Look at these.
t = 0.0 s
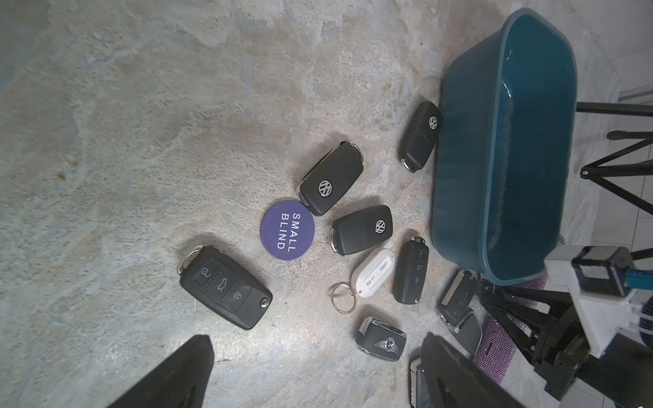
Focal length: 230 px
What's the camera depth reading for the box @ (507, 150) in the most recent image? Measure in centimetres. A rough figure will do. 33 centimetres
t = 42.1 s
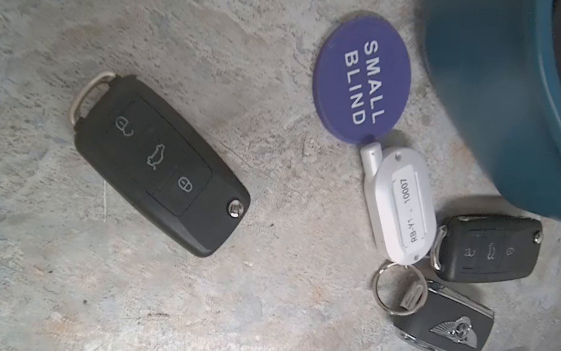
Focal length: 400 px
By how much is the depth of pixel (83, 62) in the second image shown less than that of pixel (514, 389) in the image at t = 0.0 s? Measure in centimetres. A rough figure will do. 27 centimetres
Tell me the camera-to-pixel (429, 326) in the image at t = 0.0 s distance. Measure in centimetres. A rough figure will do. 29 centimetres
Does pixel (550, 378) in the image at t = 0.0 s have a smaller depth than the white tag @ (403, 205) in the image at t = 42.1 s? Nope
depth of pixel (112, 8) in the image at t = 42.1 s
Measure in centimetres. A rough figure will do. 14 centimetres
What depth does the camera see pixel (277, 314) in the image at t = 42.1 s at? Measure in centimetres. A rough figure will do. 18 centimetres
